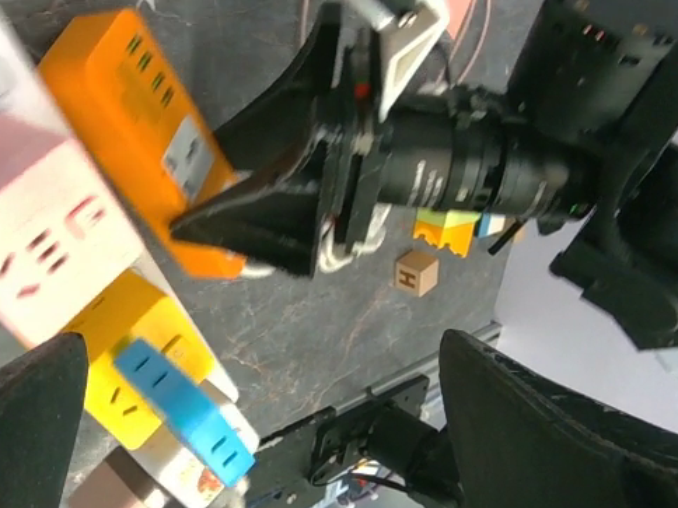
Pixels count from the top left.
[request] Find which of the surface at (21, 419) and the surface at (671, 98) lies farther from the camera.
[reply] Probably the surface at (671, 98).
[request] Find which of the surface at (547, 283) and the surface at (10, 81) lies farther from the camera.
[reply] Probably the surface at (547, 283).
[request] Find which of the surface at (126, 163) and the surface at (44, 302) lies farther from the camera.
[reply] Probably the surface at (126, 163).
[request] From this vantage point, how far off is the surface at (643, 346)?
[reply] About 294 millimetres.
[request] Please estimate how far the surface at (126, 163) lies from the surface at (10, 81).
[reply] Close to 71 millimetres.
